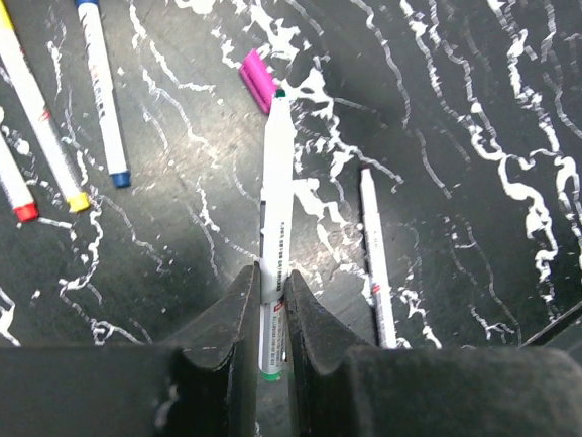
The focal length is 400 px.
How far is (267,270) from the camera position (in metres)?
0.133

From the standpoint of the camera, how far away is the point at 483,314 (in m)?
0.291

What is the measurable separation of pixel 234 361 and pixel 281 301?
0.069 metres

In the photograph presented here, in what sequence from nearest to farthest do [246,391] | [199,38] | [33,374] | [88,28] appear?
[33,374] → [246,391] → [88,28] → [199,38]

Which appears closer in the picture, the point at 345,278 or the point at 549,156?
the point at 345,278

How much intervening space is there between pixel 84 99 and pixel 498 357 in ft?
0.801

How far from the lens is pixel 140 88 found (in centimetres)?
22.9

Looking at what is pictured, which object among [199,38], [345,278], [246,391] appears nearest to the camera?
[246,391]

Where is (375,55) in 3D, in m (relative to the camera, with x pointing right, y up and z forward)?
(0.056, 0.108, 0.266)

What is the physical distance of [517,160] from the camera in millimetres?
296

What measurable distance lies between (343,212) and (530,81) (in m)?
0.177

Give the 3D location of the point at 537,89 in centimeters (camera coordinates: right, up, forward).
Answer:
(18.3, 9.6, 30.0)

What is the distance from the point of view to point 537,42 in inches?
11.80

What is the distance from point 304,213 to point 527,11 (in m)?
0.226

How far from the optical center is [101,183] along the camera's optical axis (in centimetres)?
22.4

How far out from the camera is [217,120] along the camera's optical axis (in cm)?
24.0

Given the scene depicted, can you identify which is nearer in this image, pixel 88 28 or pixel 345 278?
pixel 88 28

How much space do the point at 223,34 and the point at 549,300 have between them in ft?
0.993

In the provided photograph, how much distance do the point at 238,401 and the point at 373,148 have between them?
21.6 centimetres

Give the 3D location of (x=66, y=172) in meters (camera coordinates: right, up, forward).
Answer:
(-0.123, 0.025, 0.212)

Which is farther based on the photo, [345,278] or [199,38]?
[345,278]

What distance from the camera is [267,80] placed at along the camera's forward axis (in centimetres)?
23.8

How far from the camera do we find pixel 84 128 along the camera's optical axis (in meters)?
0.221
